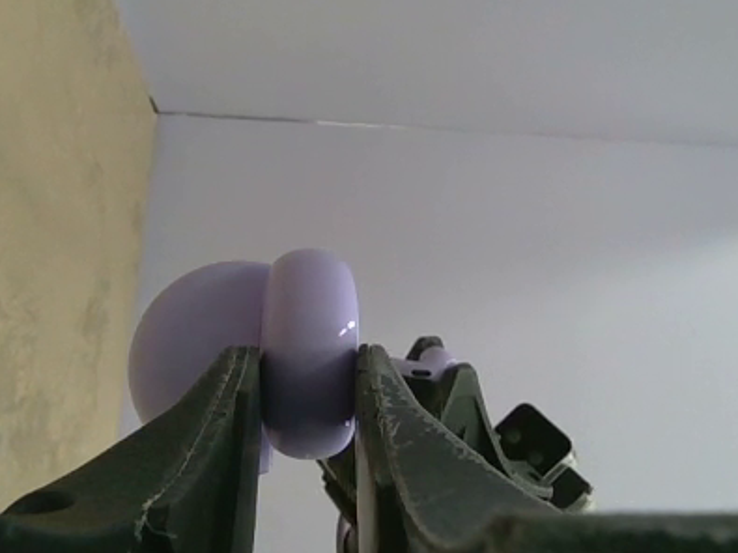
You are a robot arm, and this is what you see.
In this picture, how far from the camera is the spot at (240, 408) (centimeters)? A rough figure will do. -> 11 cm
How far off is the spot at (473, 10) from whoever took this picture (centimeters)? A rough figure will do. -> 75 cm
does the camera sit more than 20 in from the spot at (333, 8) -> yes
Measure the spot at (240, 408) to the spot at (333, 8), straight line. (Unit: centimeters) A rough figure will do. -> 70 cm
